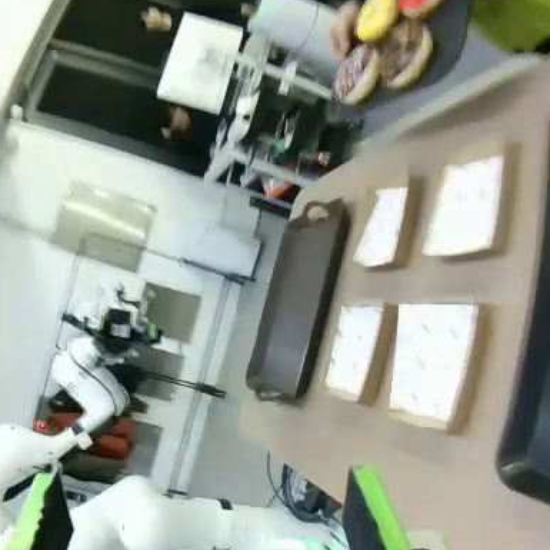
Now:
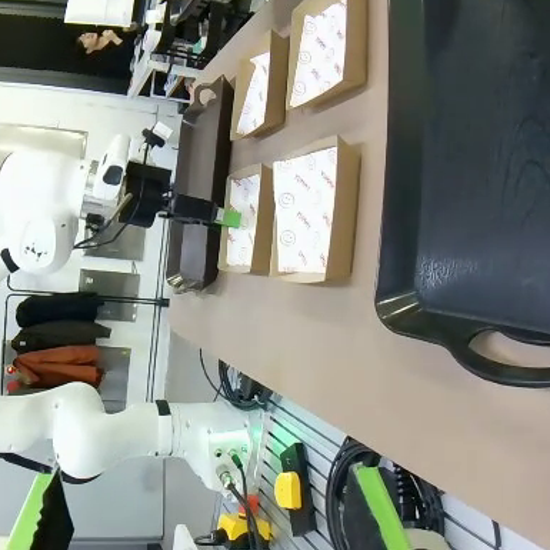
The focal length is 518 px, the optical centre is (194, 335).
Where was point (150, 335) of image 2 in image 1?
[185, 418]
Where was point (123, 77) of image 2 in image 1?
[199, 159]
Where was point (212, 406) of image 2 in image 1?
[272, 512]
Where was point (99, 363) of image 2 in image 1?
[131, 437]
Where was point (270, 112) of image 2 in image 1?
[399, 252]
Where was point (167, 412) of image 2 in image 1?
[229, 510]
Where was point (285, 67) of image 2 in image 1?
[415, 210]
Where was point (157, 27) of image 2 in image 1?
[246, 118]
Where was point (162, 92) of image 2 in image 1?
[237, 181]
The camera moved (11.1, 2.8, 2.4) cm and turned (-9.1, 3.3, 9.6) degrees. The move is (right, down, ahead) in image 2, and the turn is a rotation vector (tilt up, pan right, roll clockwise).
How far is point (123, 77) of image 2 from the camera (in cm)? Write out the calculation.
In image 1: (199, 159)
Lens distortion: too large to triangulate
Estimated depth ≈ 432.4 cm
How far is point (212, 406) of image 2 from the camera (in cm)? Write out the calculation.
In image 1: (272, 512)
Lens distortion: too large to triangulate
Estimated depth ≈ 105.0 cm
